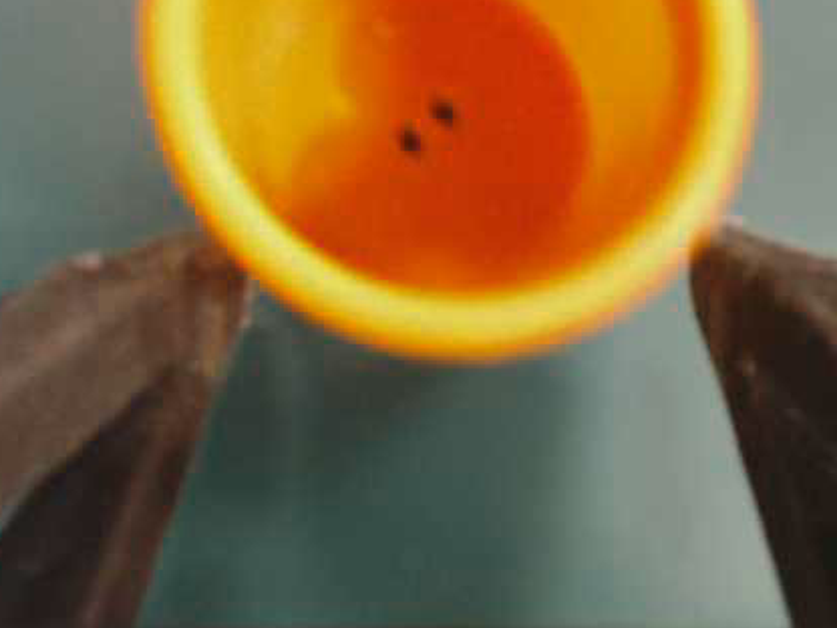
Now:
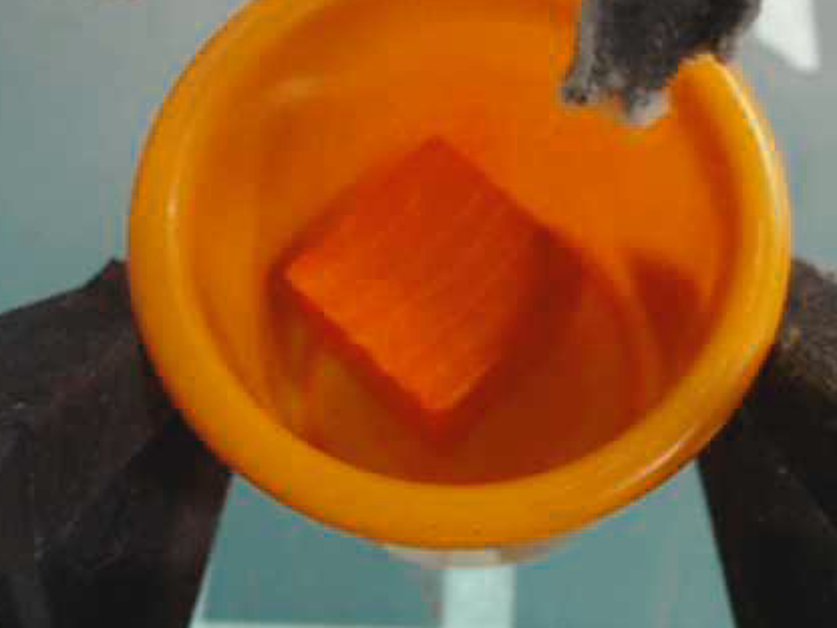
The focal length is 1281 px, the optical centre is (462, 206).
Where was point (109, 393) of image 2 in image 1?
on the gripper
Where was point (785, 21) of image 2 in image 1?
out of view
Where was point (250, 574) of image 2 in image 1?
out of view
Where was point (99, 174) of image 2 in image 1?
out of view
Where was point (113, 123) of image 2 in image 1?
out of view
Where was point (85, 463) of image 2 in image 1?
on the gripper
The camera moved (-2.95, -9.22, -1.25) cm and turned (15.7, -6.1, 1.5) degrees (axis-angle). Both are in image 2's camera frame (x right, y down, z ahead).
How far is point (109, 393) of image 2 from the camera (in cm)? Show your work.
Same point in image 1: it moves with the camera, so can't triangulate
Depth by eye ~ 10.0 cm
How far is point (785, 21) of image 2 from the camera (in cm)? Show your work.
Same point in image 1: out of view, so can't triangulate
Depth by eye ~ 26.2 cm
